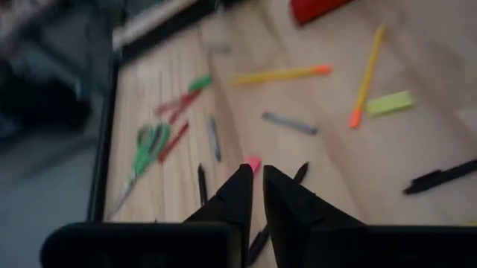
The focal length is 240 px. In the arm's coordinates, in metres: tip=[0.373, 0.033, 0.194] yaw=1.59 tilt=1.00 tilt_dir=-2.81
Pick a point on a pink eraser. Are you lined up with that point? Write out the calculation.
Pink eraser: pixel (256, 159)
Where the gripper would land if lowered vertically: (330, 244)
Offset right in the image ≈ -0.076 m
Offset up in the image ≈ 0.114 m
Image right, in the arm's axes = (cos(yaw), sin(yaw)) = (cos(1.59), sin(1.59)) = (-0.019, 1.000)
Image up, in the arm's axes = (-sin(yaw), cos(yaw)) = (-1.000, -0.019)
Move = offset right × image right + offset up × image up = -0.076 × (-0.019, 1.000) + 0.114 × (-1.000, -0.019) = (-0.113, -0.078) m
Target = tip + move = (0.373, 0.033) + (-0.113, -0.078) = (0.260, -0.045) m
Distance to move = √((-0.113)² + (-0.078)²) = 0.137 m
Lined up (within 0.02 m)? 0.137 ≥ 0.02, so no
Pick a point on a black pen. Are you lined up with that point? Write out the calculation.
Black pen: pixel (203, 186)
Where the gripper would land if lowered vertically: (330, 244)
Offset right in the image ≈ -0.160 m
Offset up in the image ≈ 0.088 m
Image right, in the arm's axes = (cos(yaw), sin(yaw)) = (cos(1.59), sin(1.59)) = (-0.019, 1.000)
Image up, in the arm's axes = (-sin(yaw), cos(yaw)) = (-1.000, -0.019)
Move = offset right × image right + offset up × image up = -0.160 × (-0.019, 1.000) + 0.088 × (-1.000, -0.019) = (-0.085, -0.162) m
Target = tip + move = (0.373, 0.033) + (-0.085, -0.162) = (0.288, -0.129) m
Distance to move = √((-0.085)² + (-0.162)²) = 0.183 m
Lined up (within 0.02 m)? 0.183 ≥ 0.02, so no
